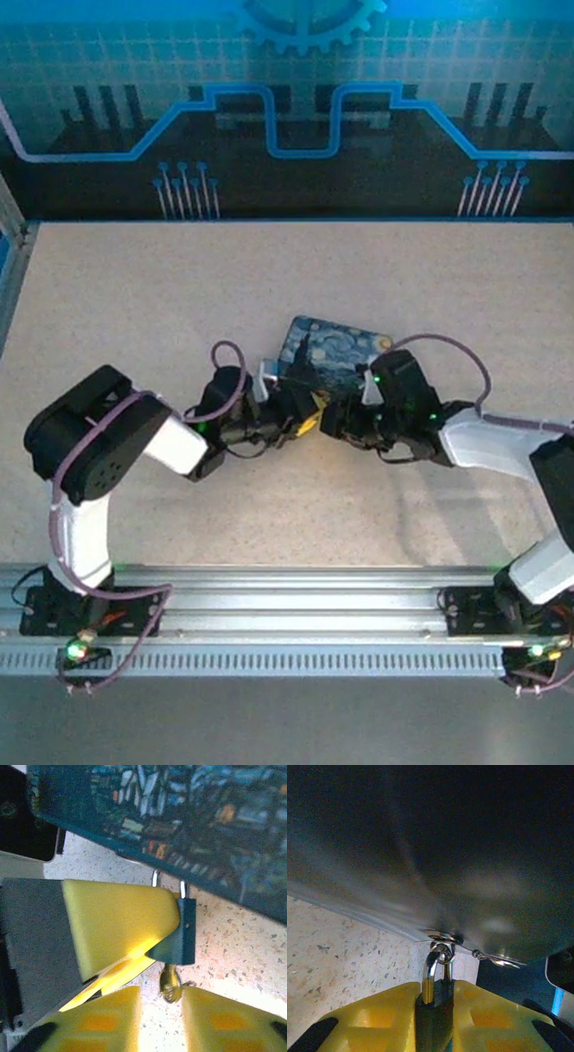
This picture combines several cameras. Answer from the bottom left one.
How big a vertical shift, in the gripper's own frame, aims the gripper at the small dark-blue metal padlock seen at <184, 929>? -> 1.1 inches up.
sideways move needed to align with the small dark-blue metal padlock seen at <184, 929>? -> 0.3 inches to the right.
